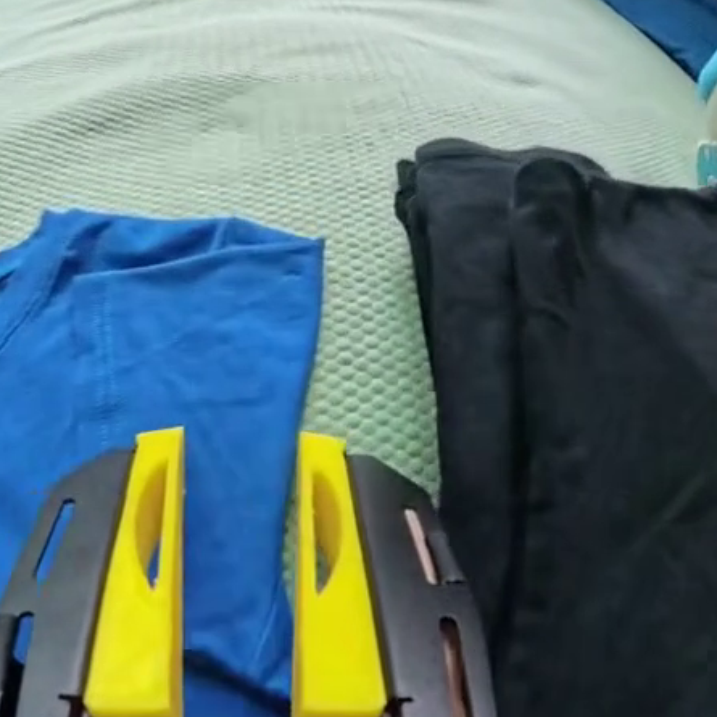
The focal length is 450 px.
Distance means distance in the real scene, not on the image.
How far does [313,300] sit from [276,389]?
0.147ft

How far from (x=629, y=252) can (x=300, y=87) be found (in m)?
0.229

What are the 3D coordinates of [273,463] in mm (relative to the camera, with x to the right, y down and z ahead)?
(-30, 37, 157)

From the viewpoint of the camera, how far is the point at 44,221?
0.192 metres

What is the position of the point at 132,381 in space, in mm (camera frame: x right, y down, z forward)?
(-87, 6, 161)

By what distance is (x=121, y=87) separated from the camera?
26.1cm

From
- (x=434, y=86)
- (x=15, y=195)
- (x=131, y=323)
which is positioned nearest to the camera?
(x=131, y=323)

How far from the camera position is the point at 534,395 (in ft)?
0.395

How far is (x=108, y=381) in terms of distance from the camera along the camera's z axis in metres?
0.159

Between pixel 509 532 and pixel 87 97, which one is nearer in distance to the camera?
pixel 509 532

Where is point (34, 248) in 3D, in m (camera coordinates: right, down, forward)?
(-0.153, -0.062, 0.183)

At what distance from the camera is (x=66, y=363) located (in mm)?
159

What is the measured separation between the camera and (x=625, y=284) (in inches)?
5.99

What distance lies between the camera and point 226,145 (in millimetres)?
243

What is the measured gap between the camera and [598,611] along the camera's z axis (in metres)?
0.106

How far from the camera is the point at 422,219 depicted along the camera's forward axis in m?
0.166

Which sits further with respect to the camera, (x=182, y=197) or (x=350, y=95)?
(x=350, y=95)

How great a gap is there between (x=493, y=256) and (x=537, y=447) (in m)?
0.066

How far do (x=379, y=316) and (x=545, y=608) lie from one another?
13.5 cm

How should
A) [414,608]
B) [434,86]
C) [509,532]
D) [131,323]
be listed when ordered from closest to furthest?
[414,608], [509,532], [131,323], [434,86]

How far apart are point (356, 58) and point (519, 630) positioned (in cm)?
36.9

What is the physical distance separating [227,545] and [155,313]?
0.101 meters

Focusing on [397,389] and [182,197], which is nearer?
[397,389]
